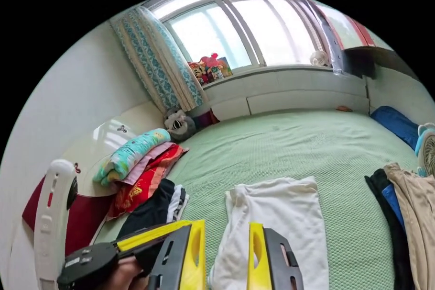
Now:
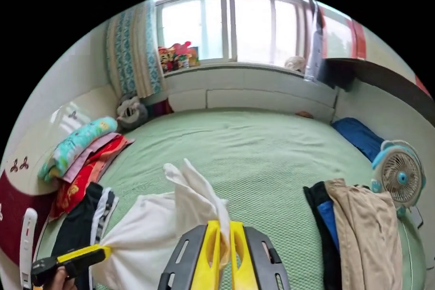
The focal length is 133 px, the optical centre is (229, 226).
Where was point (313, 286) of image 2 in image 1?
[385, 267]
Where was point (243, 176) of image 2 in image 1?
[310, 169]
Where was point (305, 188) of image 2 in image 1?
[366, 178]
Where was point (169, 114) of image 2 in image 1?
[216, 124]
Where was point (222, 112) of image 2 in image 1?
[267, 116]
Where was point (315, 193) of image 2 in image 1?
[377, 179]
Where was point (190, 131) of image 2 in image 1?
[244, 136]
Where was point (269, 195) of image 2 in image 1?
[337, 185]
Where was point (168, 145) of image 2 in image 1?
[227, 149]
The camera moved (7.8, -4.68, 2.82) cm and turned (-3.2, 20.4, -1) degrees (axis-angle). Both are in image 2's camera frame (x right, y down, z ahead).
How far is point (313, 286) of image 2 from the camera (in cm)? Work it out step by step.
In image 1: (385, 267)
Lens distortion: too large to triangulate
Depth by eye: about 23.0 cm
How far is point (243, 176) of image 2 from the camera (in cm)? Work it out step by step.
In image 1: (310, 169)
Lens distortion: too large to triangulate
Depth by eye: about 39.2 cm
